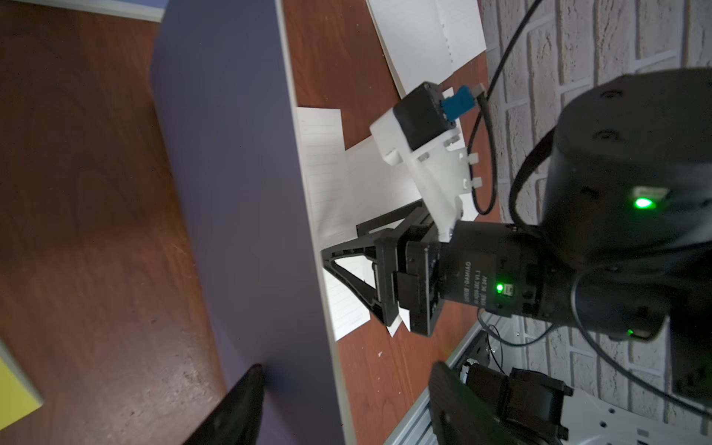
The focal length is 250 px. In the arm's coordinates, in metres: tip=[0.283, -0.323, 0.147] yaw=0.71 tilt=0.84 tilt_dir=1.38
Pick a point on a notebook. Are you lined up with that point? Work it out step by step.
Notebook: at (431, 36)
Where the gripper would land if lowered straight down: (241, 298)
Error right in the image ~ 0.249 m
Error up in the image ~ 0.305 m
Image right, in the arm's axes = (cos(yaw), sin(yaw)) = (cos(0.71), sin(0.71)) = (0.758, 0.652)
Image up, in the arm's axes = (-sin(yaw), cos(yaw)) = (-0.652, 0.758)
Move = error right * image right + error up * image up = 0.249 * (0.758, 0.652) + 0.305 * (-0.652, 0.758) = (-0.010, 0.394) m
New position = tip + move = (0.283, -0.323) + (-0.010, 0.394) = (0.273, 0.071) m
Length of the move = sqrt((-0.010)**2 + 0.394**2) = 0.394 m
Lined up (within 0.02 m)? 0.394 >= 0.02, so no
